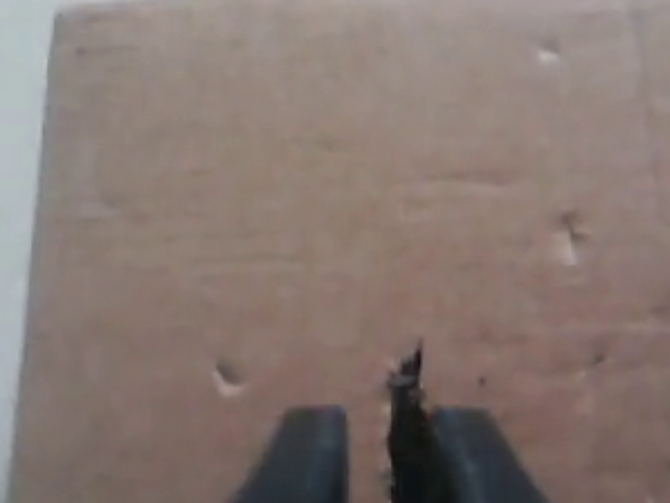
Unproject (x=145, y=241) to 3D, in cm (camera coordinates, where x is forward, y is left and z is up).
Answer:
(19.3, 3.3, 0.2)

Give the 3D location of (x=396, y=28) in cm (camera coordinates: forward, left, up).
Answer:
(19.3, -1.1, 3.9)

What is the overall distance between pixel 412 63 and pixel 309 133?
2.2 cm

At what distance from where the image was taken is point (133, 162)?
0.197 meters

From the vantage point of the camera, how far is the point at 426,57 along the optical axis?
19.0 cm

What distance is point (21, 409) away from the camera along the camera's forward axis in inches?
7.49

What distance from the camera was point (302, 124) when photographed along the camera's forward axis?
0.629 feet

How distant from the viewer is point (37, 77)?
333mm

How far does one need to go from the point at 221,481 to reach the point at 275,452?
0.077 metres

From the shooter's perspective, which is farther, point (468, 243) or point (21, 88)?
point (21, 88)

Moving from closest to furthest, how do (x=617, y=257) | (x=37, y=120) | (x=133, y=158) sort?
(x=617, y=257) < (x=133, y=158) < (x=37, y=120)

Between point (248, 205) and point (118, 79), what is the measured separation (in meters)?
0.036

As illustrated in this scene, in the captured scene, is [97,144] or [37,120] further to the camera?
[37,120]

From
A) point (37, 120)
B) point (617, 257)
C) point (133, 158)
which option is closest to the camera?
point (617, 257)

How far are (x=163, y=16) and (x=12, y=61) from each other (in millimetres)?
149

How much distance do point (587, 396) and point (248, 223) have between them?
0.207ft

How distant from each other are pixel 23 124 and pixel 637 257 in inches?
8.39

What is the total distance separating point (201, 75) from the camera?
199 millimetres

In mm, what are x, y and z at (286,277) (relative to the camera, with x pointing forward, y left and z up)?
(185, 8, -4)

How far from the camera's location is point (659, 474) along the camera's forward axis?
164mm

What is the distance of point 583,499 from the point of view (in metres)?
0.166

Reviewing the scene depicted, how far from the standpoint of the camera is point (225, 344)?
18.5cm

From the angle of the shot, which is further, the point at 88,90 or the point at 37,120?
the point at 37,120
